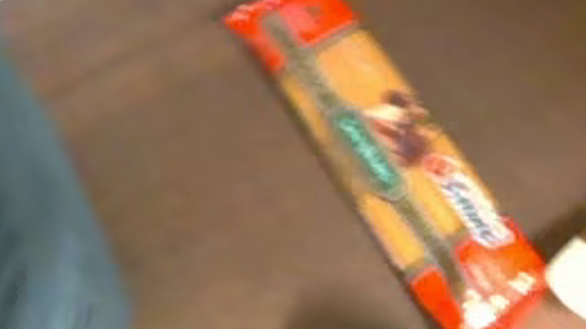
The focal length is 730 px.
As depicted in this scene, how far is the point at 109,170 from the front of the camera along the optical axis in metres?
0.585

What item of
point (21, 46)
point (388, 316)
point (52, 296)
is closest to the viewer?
point (52, 296)

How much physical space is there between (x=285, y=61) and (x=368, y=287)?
0.595 feet

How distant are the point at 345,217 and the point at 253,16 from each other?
0.176m

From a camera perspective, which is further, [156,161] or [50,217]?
[156,161]

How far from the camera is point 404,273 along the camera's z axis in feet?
1.745

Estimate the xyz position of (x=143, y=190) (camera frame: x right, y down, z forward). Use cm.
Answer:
(-11.6, 1.9, 57.8)

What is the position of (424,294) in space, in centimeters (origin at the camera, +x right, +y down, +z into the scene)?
(9.3, 9.0, 52.1)

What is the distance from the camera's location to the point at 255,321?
0.543m

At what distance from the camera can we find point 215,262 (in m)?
0.558

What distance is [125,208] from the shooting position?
0.575 m

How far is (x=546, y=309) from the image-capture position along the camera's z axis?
529 mm

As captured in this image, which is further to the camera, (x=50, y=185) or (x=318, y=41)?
(x=318, y=41)

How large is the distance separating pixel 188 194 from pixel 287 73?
122 mm

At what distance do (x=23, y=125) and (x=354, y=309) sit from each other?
0.313 m

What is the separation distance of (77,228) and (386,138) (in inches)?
11.72

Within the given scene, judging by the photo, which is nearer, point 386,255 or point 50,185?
point 50,185

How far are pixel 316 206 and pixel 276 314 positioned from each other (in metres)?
0.085

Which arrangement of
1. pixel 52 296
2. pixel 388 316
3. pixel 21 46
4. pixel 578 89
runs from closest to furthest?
pixel 52 296 < pixel 388 316 < pixel 578 89 < pixel 21 46

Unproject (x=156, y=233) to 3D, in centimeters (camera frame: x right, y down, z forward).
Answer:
(-10.3, 5.1, 56.8)

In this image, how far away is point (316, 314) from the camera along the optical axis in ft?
1.775

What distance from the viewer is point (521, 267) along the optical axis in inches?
19.85

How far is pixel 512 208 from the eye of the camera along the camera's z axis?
0.552 m
